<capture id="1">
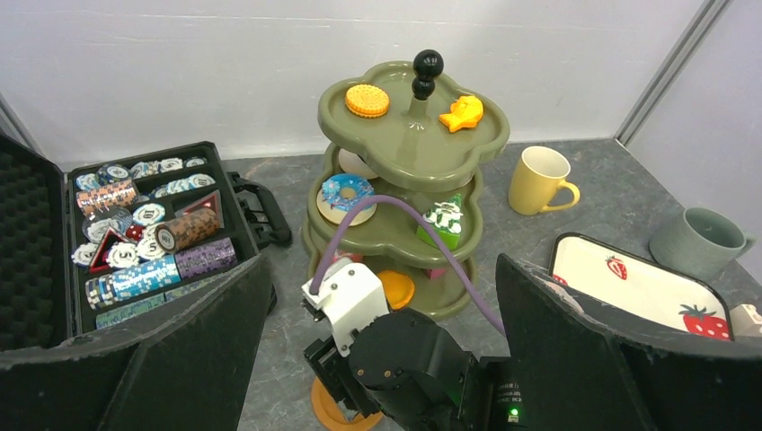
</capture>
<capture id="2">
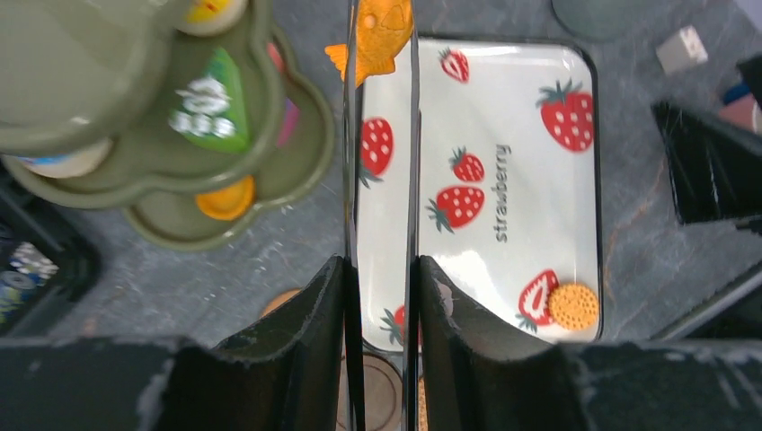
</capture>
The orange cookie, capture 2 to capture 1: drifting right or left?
left

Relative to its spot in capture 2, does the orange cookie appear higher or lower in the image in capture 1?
higher

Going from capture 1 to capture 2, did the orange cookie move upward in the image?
no

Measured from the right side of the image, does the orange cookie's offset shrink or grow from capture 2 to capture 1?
grow

